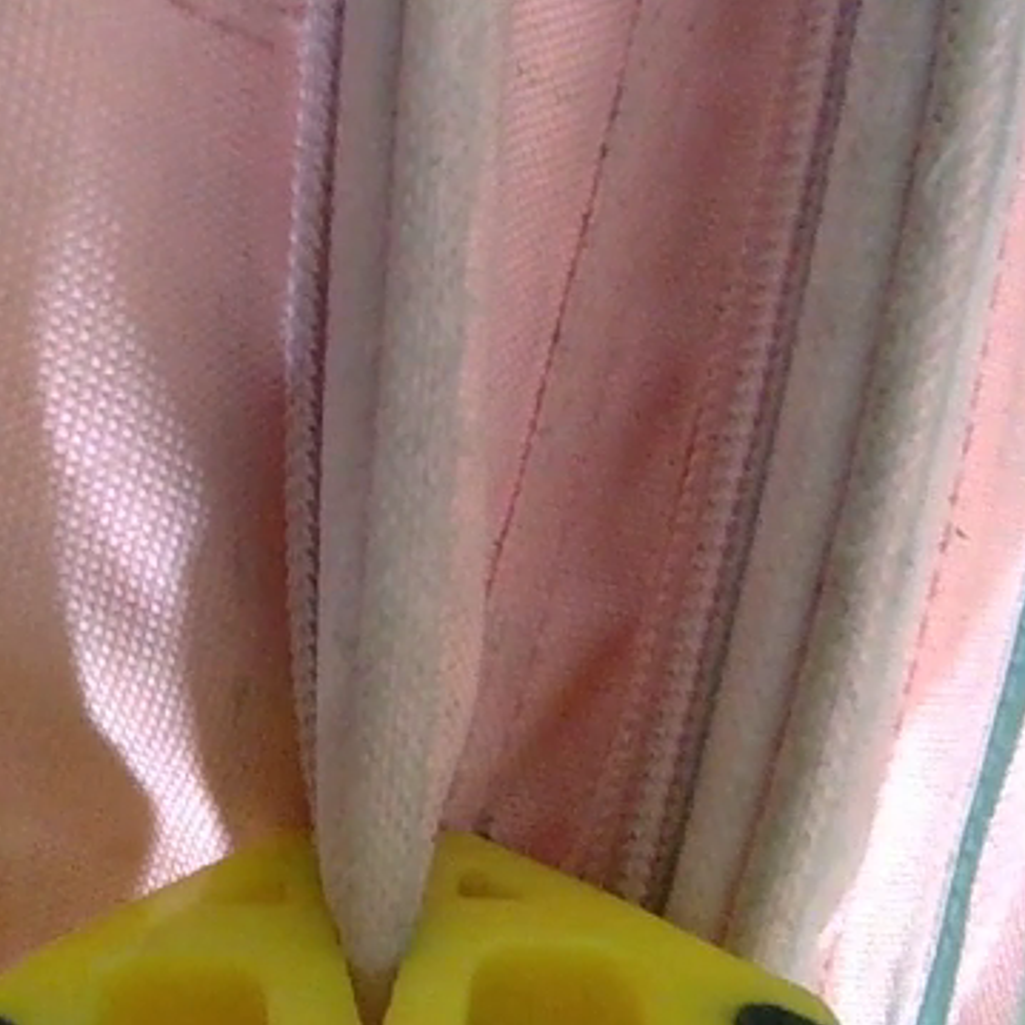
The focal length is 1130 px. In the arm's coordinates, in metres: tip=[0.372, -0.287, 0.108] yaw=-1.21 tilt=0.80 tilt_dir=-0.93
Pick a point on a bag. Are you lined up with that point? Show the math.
Bag: pixel (378, 649)
Going straight down, the gripper lands at: (294, 846)
Offset right in the picture ≈ -0.005 m (as if seen from straight overhead; perspective puts the point's pixel right of the landing spot)
Offset up in the picture ≈ 0.026 m
Picture right, in the arm's axes = (cos(yaw), sin(yaw)) = (cos(-1.21), sin(-1.21)) = (0.353, -0.936)
Picture up, in the arm's axes = (-sin(yaw), cos(yaw)) = (0.936, 0.353)
Move = offset right * picture right + offset up * picture up = -0.005 * (0.353, -0.936) + 0.026 * (0.936, 0.353) = (0.023, 0.014) m
Target = tip + move = (0.372, -0.287) + (0.023, 0.014) = (0.395, -0.273) m
Length of the move = sqrt(0.023^2 + 0.014^2) = 0.027 m
Lined up (within 0.02 m)? 0.027 >= 0.02, so no
